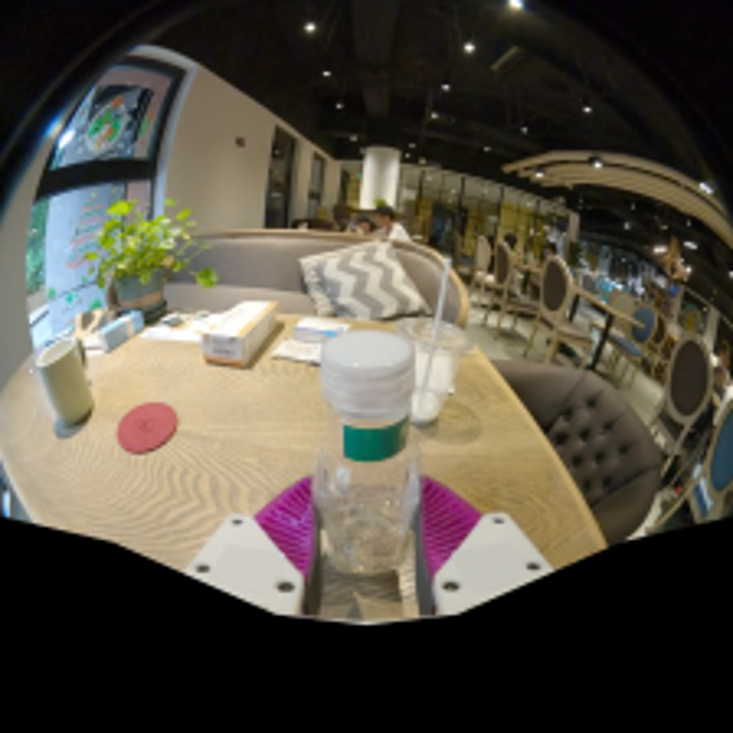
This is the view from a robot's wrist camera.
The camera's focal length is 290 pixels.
the spot at pixel (263, 525) z distance from camera - 0.1 metres.
spatial distance the spot at pixel (358, 263) to the spot at pixel (263, 525) - 1.3 metres.
sensor-to-spot at pixel (188, 472) distance - 0.2 metres.
the spot at pixel (463, 152) z distance from camera - 4.4 metres.
the spot at pixel (557, 227) depth (from camera) - 4.9 metres.
extra camera distance the spot at pixel (531, 253) compared to the spot at pixel (276, 211) - 1.7 metres.
depth reading for the spot at pixel (358, 263) - 1.2 metres.
